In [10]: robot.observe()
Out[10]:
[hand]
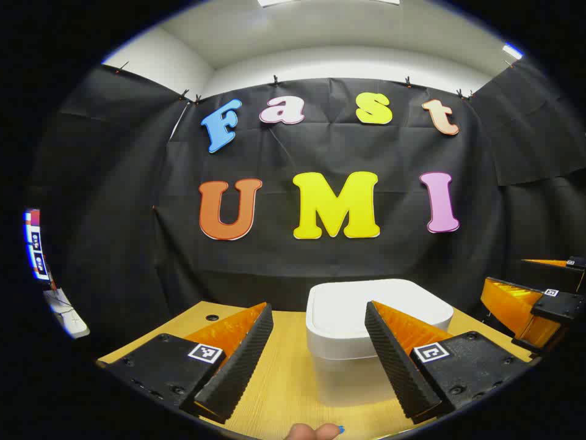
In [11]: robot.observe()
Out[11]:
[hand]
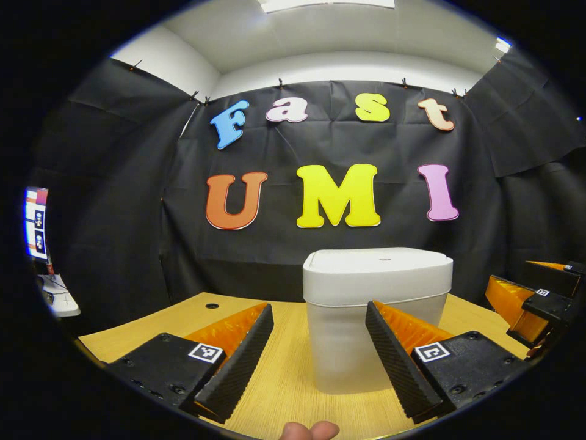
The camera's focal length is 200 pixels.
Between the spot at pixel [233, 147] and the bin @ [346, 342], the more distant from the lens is the spot at pixel [233, 147].
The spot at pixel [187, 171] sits 85.9 cm from the camera.
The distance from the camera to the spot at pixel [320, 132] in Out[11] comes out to 81.7 cm.
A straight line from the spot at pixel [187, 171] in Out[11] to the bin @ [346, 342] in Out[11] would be 100.6 cm long.
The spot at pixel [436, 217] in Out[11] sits 63.8 cm from the camera.
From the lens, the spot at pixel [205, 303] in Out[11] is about 64.7 cm away.
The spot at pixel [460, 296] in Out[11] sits 54.6 cm from the camera.
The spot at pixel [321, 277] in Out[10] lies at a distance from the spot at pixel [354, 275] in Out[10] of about 13.1 cm.
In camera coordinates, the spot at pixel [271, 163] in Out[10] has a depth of 77.1 cm.
